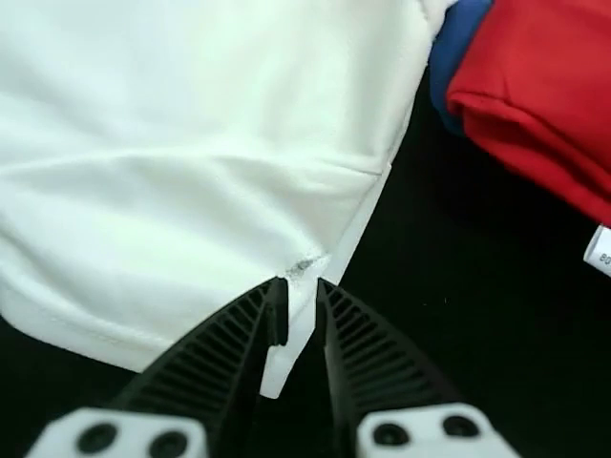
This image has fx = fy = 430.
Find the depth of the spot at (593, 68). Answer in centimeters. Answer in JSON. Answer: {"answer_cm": 13.0}
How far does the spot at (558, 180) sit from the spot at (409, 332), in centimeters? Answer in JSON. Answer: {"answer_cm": 8.6}
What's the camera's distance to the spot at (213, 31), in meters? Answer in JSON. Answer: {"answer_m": 0.159}
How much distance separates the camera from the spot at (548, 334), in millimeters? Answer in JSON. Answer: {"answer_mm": 199}
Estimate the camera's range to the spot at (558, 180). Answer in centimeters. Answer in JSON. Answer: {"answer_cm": 14.6}
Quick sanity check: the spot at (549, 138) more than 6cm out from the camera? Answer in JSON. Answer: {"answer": true}
